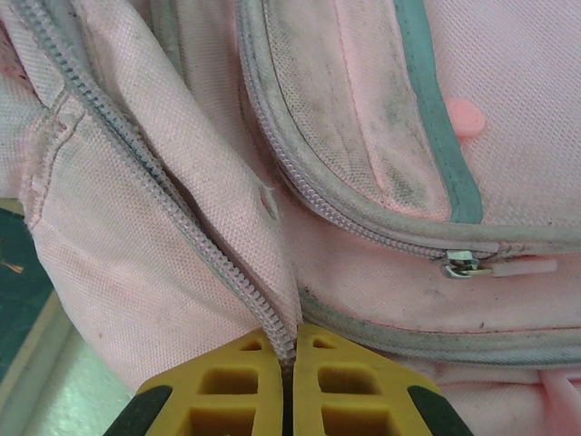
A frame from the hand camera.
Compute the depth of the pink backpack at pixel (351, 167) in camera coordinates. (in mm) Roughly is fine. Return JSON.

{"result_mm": 103}

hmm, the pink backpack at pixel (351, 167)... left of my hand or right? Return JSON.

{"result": "right"}

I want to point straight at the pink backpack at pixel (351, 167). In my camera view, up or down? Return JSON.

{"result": "up"}

